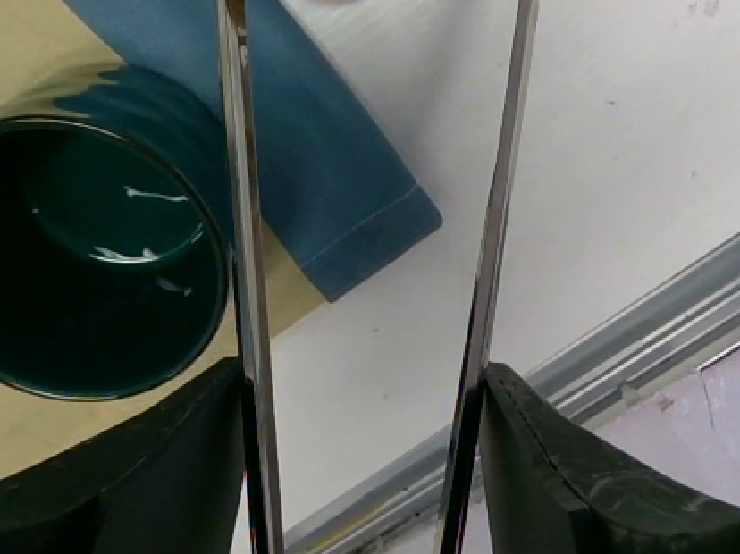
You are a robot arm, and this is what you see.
How much distance lies between pixel (124, 249) and the placemat at pixel (342, 174), point to point?
[A] 0.169m
[B] 0.091m
Answer: B
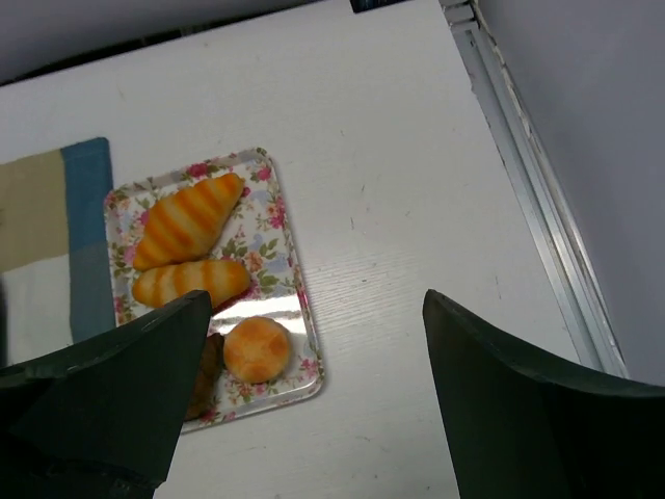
How much distance lies between pixel (622, 366) and the croissants at pixel (188, 218), point to point?
[A] 0.860m
[B] 0.481m
Answer: B
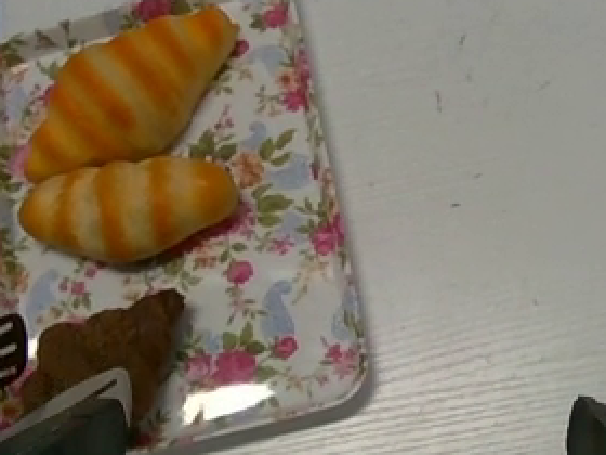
How much distance lies between pixel (221, 308) and the floral tray at pixel (314, 336), point to point?
[A] 0.029m
[B] 0.116m
[C] 0.231m
[D] 0.058m
Answer: D
